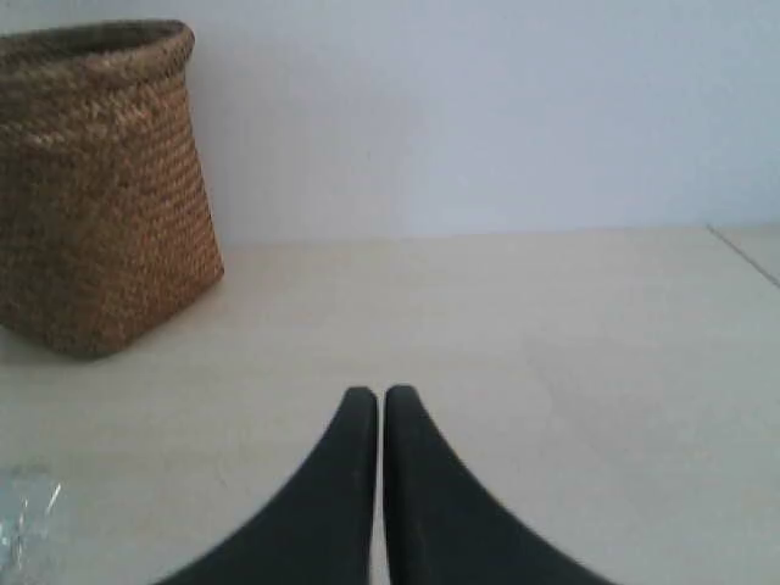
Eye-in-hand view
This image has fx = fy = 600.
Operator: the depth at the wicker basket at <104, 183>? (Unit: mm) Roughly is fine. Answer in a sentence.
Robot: Along the camera's viewing axis, the wicker basket at <104, 183> is 440 mm out.
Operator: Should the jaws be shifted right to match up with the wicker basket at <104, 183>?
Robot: no
